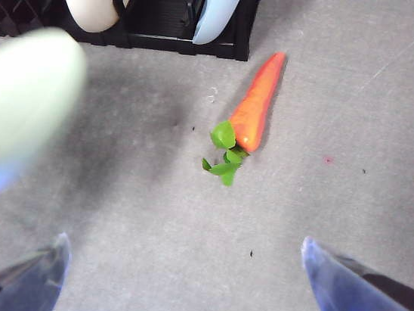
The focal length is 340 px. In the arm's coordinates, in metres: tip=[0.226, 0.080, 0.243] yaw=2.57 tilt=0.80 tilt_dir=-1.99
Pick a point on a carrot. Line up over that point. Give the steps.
Carrot: pixel (259, 102)
Going straight down, the gripper lands at: (221, 299)
Offset right in the picture ≈ 0.050 m
Offset up in the picture ≈ 0.206 m
Picture right, in the arm's axes = (cos(yaw), sin(yaw)) = (cos(2.57), sin(2.57)) = (-0.841, 0.541)
Picture up, in the arm's axes = (-sin(yaw), cos(yaw)) = (-0.541, -0.841)
Move = offset right × picture right + offset up × picture up = 0.050 × (-0.841, 0.541) + 0.206 × (-0.541, -0.841) = (-0.153, -0.146) m
Goal = tip + move = (0.226, 0.080) + (-0.153, -0.146) = (0.073, -0.066) m
Length of the move = √((-0.153)² + (-0.146)²) = 0.211 m
Lined up before the move (within 0.02 m)? 0.211 ≥ 0.02, so no
